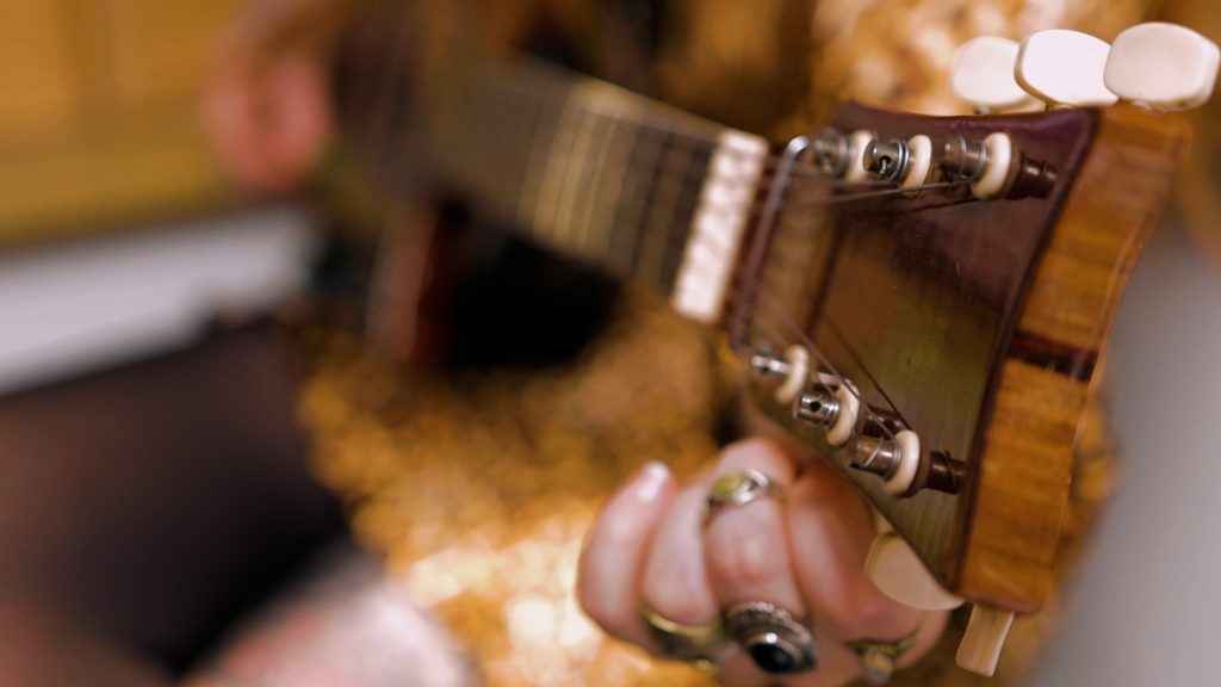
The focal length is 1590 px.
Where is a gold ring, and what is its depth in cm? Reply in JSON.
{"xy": [687, 639], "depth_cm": 33.2}
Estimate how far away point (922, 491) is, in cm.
27.3
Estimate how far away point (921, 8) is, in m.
0.407
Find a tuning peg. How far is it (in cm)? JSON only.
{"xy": [1065, 68], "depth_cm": 26.9}
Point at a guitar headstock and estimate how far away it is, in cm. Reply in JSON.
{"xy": [953, 317], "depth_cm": 27.5}
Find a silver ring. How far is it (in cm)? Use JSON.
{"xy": [772, 638], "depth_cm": 30.8}
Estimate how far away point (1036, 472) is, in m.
0.256
